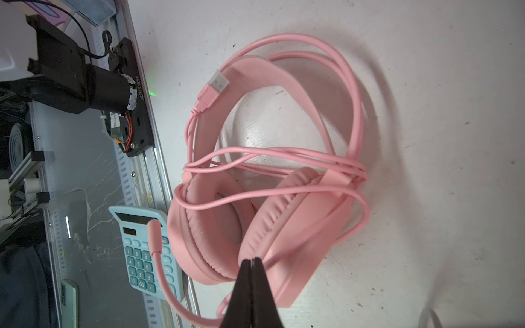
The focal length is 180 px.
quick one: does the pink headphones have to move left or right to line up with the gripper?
Left
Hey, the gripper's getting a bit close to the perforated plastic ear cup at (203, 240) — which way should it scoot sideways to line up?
Left
